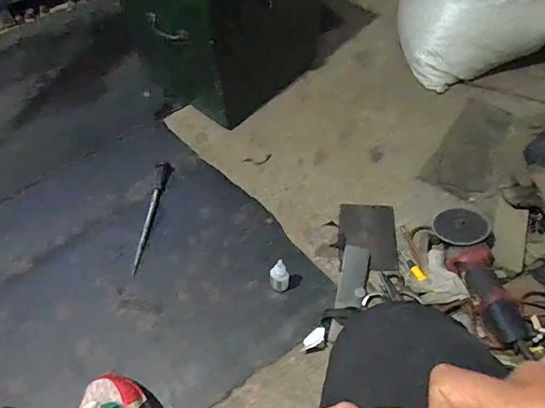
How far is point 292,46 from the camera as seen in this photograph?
3.361ft

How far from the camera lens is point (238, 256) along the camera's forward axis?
80.2cm

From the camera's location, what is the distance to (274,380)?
699mm

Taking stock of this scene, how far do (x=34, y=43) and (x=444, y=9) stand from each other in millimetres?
970

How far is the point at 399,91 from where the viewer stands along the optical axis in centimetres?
100.4

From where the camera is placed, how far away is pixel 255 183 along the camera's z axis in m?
0.908

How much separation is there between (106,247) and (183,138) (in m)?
0.302

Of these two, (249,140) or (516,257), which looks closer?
(516,257)

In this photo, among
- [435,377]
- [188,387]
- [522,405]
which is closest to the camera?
[522,405]

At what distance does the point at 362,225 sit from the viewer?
845 millimetres

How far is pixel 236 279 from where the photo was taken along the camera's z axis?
78.1 cm

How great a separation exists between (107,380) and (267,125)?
599 mm

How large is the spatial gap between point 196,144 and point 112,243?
28.8 cm

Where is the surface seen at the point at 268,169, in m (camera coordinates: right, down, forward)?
(-0.009, -0.075, 0.923)

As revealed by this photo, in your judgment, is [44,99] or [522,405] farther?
[44,99]

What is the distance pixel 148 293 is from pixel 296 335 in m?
0.271

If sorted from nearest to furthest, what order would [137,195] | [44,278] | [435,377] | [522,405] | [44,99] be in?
[522,405] → [435,377] → [44,278] → [137,195] → [44,99]

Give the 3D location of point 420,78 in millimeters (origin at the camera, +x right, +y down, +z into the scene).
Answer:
(358, -304, 1031)

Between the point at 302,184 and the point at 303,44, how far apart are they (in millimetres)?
384

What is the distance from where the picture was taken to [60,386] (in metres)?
0.675

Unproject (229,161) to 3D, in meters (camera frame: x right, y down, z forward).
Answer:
(-0.095, -0.093, 0.941)

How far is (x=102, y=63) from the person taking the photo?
105.3 cm

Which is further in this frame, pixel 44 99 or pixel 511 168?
pixel 44 99
